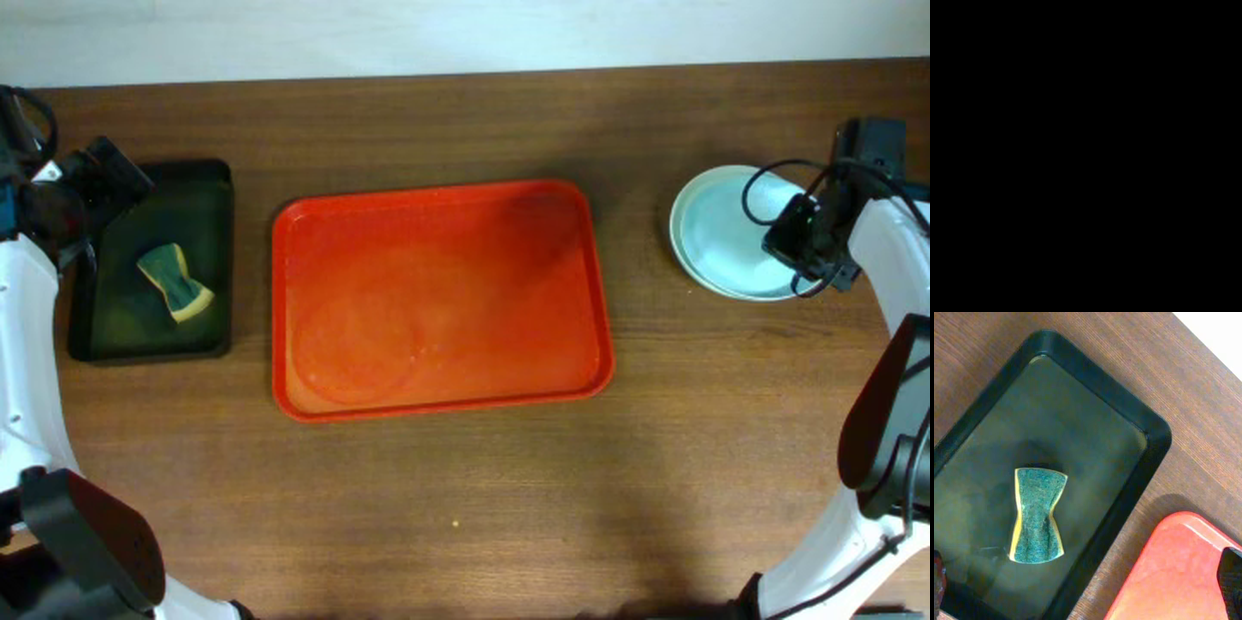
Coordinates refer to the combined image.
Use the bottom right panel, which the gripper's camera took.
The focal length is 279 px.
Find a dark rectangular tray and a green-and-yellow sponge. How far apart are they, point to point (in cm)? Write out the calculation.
Dark rectangular tray: pixel (1091, 424), depth ≈ 32.8 cm
Green-and-yellow sponge: pixel (1038, 515), depth ≈ 27.4 cm
Gap across the image ≈ 11.2 cm
Depth gap = 32.8 − 27.4 = 5.4 cm
Distance = √(gap across the image² + depth gap²) = √(11.2² + 5.4²) = 12.4 cm
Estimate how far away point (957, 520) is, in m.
0.28
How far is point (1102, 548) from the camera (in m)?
0.30
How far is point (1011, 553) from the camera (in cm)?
26.6
